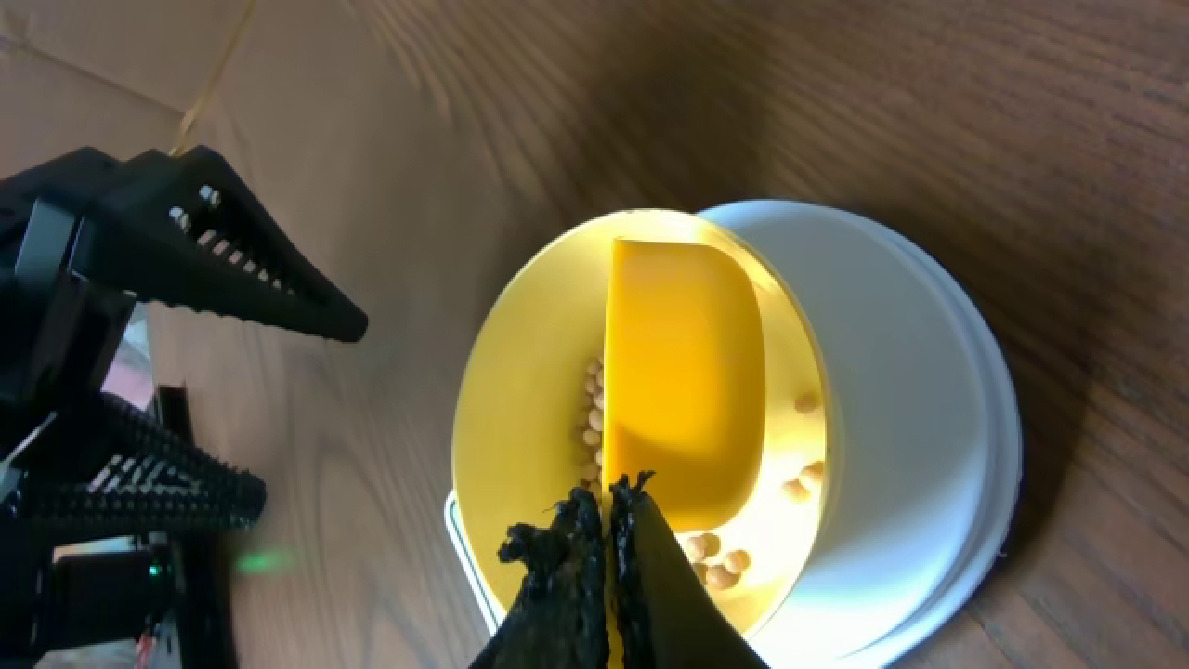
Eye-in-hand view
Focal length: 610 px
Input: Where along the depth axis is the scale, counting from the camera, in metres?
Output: 0.151 meters
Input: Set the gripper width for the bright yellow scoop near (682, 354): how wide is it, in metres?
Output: 0.032 meters
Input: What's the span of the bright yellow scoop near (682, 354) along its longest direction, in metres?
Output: 0.057 meters
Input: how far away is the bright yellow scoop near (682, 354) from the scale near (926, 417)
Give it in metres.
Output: 0.077 meters
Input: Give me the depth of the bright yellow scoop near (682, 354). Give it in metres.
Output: 0.116 meters
